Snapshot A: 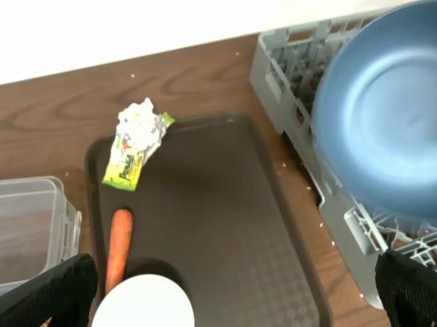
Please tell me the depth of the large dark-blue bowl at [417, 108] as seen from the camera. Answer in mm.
286
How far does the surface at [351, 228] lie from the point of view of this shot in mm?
411
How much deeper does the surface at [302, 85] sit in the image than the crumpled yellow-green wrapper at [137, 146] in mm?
100
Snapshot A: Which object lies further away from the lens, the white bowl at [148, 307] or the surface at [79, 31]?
surface at [79, 31]
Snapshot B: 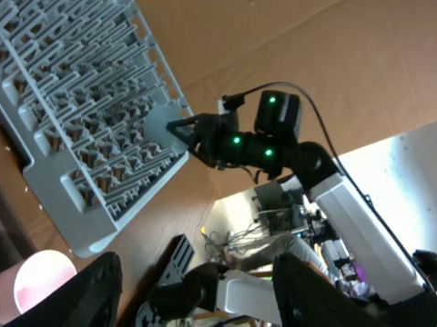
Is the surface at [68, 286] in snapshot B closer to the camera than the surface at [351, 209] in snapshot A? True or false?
True
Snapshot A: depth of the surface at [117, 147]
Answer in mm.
491
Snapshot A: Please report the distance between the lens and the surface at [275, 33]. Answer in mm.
543
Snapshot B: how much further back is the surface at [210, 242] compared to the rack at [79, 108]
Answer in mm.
2322
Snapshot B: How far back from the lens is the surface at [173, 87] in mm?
827
